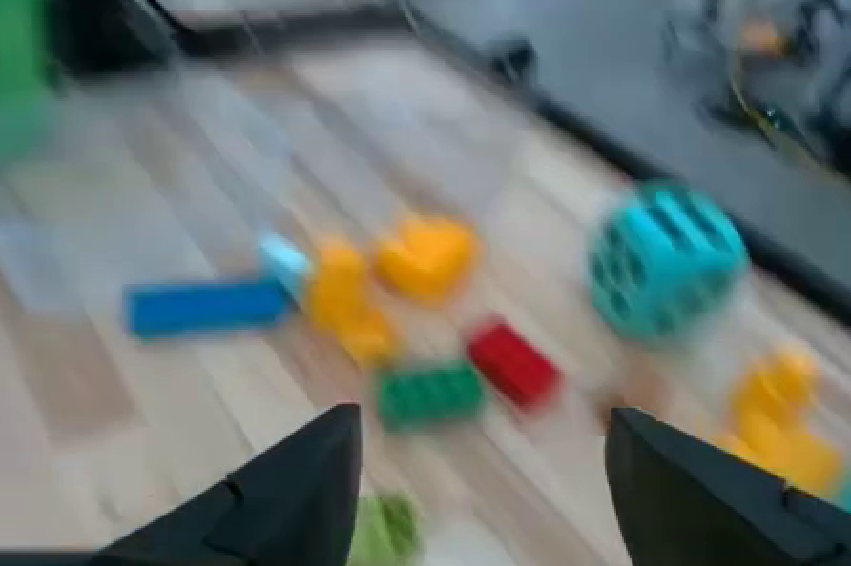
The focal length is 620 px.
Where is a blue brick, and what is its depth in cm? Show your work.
Pixel: (205, 305)
Endpoints: (128, 313), (290, 303)
Size in pixels = sqrt((290 - 128)**2 + (313 - 303)**2) = 162 px
Physical size ~ 10.2 cm
Depth = focal length * physical size / size in pixels = 620 * 10.2 / 162 = 39.0 cm
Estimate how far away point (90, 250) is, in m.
0.45
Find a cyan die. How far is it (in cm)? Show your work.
Pixel: (666, 248)
Endpoints: (605, 319), (716, 208)
Size in pixels = sqrt((716 - 605)**2 + (319 - 208)**2) = 157 px
Physical size ~ 11.0 cm
Depth = focal length * physical size / size in pixels = 620 * 11.0 / 157 = 43.4 cm
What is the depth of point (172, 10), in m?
0.73
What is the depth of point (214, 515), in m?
0.07
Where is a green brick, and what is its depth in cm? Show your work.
Pixel: (430, 395)
Endpoints: (378, 402), (482, 386)
Size in pixels = sqrt((482 - 378)**2 + (402 - 386)**2) = 105 px
Physical size ~ 6.4 cm
Depth = focal length * physical size / size in pixels = 620 * 6.4 / 105 = 37.8 cm
